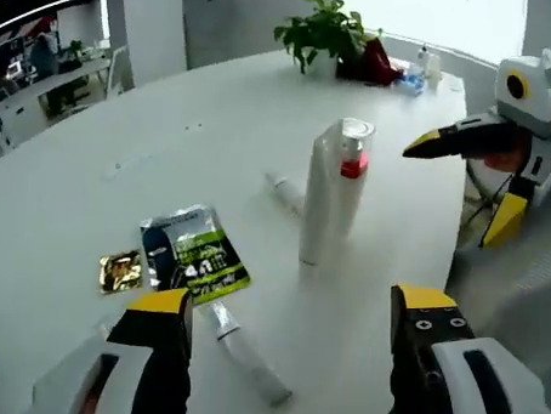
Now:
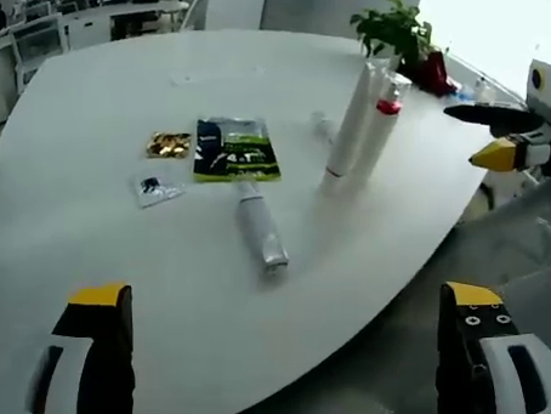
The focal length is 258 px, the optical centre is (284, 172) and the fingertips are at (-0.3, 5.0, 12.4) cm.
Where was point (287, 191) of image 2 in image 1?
[262, 298]
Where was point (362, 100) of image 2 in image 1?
[323, 173]
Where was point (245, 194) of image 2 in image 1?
[220, 328]
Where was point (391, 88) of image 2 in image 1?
[353, 145]
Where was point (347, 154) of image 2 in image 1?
[320, 240]
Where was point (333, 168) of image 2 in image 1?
[307, 258]
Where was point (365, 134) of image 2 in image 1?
[336, 210]
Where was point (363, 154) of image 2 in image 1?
[337, 231]
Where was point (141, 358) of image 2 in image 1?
out of view
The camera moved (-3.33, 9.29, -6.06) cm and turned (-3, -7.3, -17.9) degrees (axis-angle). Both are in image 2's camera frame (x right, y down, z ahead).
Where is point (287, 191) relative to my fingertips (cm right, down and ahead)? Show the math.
Match in image 1: (262, 298)
Lens distortion: too large to triangulate
Estimated depth ≈ 33.9 cm
Right of the camera = (x - centre x) × depth / focal length = (287 - 284) × 33.9 / 258 = 0.4 cm
Down from the camera = (y - centre y) × depth / focal length = (191 - 172) × 33.9 / 258 = 2.5 cm
Offset = (right, down, depth) - fingertips = (0.4, 2.5, 33.9) - (-0.3, 5.0, 12.4) = (0.7, -2.5, 21.5) cm
Between the fingers? no
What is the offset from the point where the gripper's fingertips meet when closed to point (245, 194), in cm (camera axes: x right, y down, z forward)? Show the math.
Match in image 1: (220, 328)
Lens distortion: too large to triangulate
Estimated depth ≈ 29.0 cm
Right of the camera = (x - centre x) × depth / focal length = (245 - 284) × 29.0 / 258 = -4.4 cm
Down from the camera = (y - centre y) × depth / focal length = (194 - 172) × 29.0 / 258 = 2.5 cm
Offset = (right, down, depth) - fingertips = (-4.4, 2.5, 29.0) - (-0.3, 5.0, 12.4) = (-4.1, -2.5, 16.6) cm
Between the fingers? no
